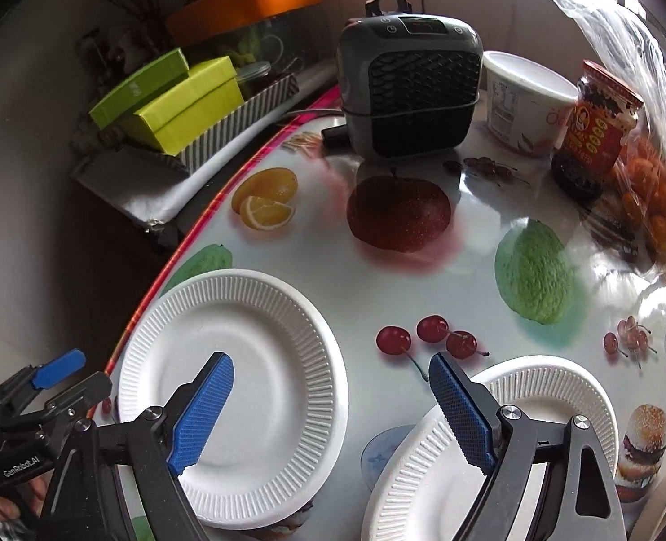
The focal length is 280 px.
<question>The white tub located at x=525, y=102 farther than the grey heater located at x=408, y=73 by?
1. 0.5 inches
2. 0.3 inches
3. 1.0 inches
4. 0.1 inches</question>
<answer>3</answer>
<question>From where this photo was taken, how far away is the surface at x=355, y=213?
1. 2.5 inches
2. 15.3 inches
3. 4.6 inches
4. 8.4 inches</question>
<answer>4</answer>
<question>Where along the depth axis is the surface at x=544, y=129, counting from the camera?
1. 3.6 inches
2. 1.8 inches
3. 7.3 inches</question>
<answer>3</answer>
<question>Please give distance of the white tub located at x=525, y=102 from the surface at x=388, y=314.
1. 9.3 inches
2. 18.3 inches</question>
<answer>1</answer>
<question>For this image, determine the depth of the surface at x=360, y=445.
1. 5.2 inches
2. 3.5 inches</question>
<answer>1</answer>
